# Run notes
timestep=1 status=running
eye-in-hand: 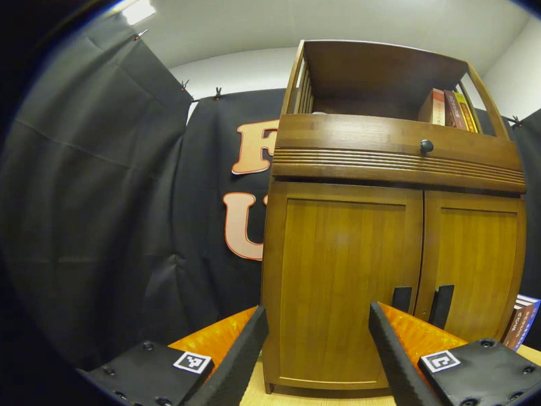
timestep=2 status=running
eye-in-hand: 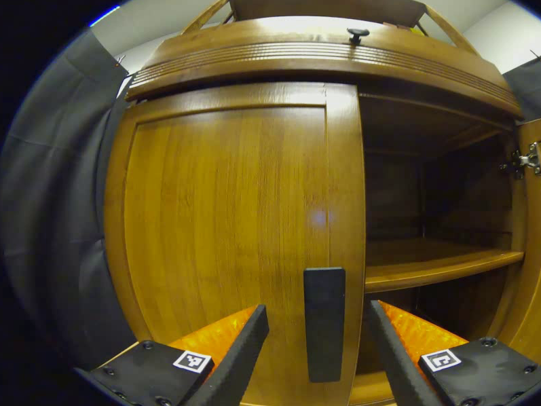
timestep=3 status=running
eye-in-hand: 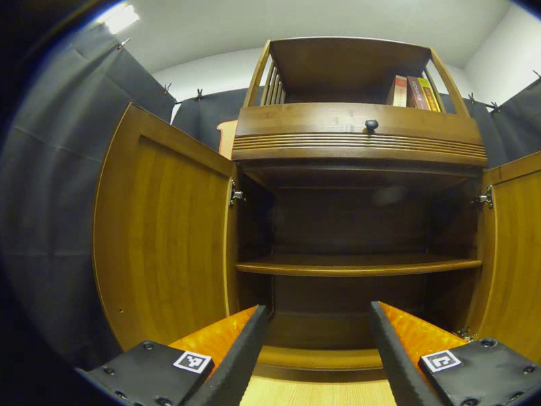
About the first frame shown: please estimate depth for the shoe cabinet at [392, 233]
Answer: 8.6 centimetres.
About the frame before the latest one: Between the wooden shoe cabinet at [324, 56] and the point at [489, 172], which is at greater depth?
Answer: The point at [489, 172].
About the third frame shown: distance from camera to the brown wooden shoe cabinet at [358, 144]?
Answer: 38.7 centimetres.
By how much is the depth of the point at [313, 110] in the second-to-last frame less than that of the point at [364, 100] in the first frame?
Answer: 3.3 centimetres.
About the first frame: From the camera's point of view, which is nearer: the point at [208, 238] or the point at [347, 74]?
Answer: The point at [347, 74].
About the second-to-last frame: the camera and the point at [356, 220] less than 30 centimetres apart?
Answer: Yes.
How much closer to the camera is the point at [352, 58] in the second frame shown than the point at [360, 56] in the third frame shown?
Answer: 43.3 centimetres.
